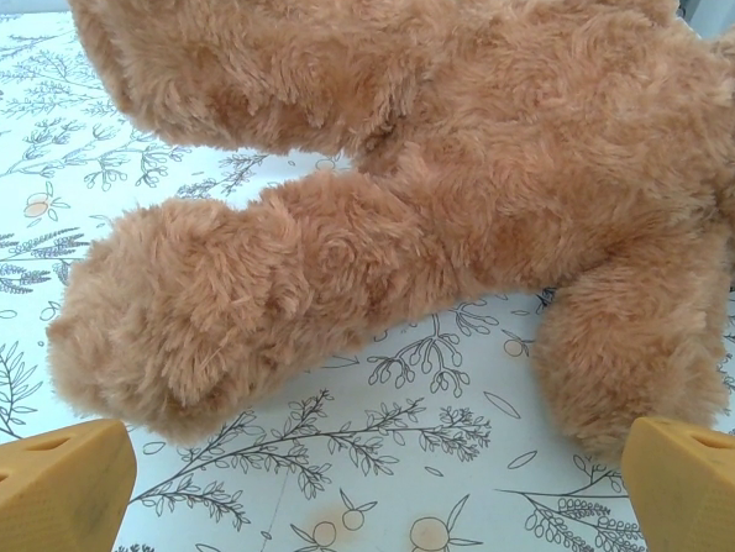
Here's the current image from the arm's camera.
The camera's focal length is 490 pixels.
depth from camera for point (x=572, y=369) It's about 5.7 inches away.
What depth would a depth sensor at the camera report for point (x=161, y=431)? 4.8 inches or so.
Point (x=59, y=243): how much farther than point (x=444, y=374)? The gap is 1.8 inches.
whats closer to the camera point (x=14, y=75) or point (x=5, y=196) Should be point (x=5, y=196).
